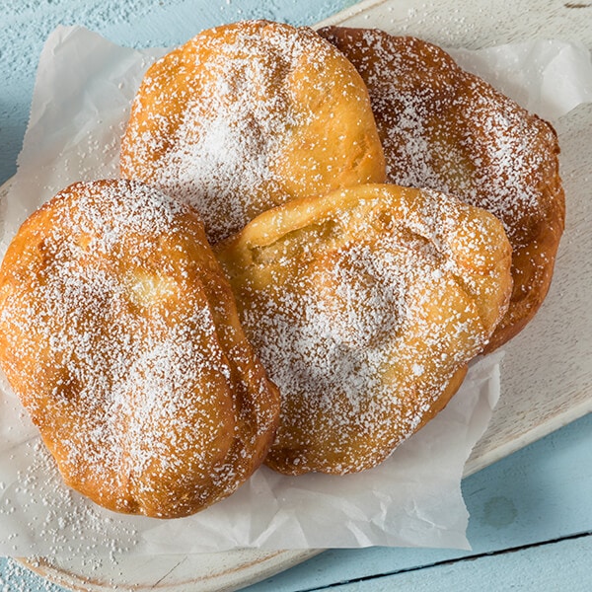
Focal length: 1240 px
### What's the camera depth reading for pixel (x=81, y=349)? (in m) Tell me briefly.
Estimated at 0.399 metres.

### What's the camera depth reading for the puffy fried pastry near (x=131, y=349)? (in m) Tell me briefly.
Estimated at 0.398 metres.

### What's the camera depth reading for pixel (x=75, y=415)? (in m) Tell me briefly.
Estimated at 0.411 metres.

### What's the camera depth reading for pixel (x=491, y=238)? (in m) Tell me briefly.
Estimated at 0.389 metres.

### What's the camera depth reading for pixel (x=170, y=360)? (in m) Tell me briefly.
Estimated at 0.389 metres.

